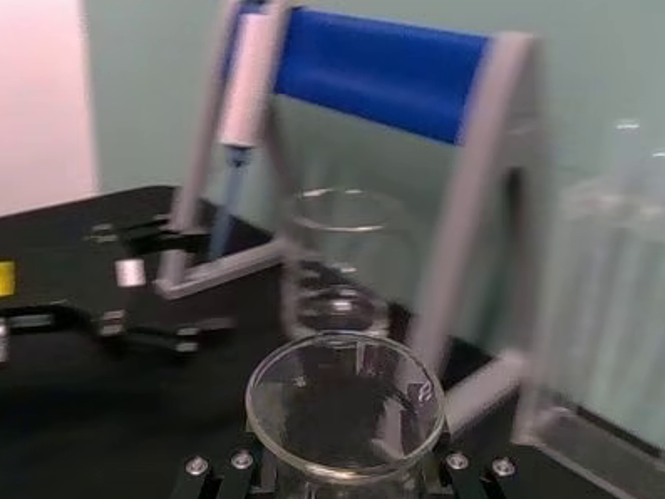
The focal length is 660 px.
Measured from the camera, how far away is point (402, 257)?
617mm

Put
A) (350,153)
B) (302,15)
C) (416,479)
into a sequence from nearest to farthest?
(416,479)
(302,15)
(350,153)

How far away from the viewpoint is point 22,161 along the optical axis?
3.316 ft

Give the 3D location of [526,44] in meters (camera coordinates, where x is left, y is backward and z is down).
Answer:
(-0.109, -0.366, -0.116)

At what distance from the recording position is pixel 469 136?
1.261 ft

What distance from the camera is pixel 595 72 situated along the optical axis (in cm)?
42.9

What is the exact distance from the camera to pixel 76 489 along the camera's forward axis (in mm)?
400

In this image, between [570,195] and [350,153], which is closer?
[570,195]

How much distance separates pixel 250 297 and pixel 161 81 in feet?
1.27

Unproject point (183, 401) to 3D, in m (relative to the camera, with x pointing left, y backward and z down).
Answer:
(0.107, -0.478, 0.108)

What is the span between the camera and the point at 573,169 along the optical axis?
1.518 feet

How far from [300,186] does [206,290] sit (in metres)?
0.15

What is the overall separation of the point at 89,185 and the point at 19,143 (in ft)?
0.45

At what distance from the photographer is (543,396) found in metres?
0.46

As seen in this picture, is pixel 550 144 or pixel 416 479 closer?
pixel 416 479

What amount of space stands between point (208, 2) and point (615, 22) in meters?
0.47

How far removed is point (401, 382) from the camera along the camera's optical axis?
164 millimetres

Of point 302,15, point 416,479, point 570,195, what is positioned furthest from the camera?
point 302,15

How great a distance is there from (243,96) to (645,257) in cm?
30.5

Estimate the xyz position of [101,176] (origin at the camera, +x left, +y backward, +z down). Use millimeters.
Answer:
(386, -1085, -122)

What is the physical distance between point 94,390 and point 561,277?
1.092 feet

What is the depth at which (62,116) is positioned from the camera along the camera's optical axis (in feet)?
3.36

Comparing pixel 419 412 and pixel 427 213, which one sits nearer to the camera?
pixel 419 412
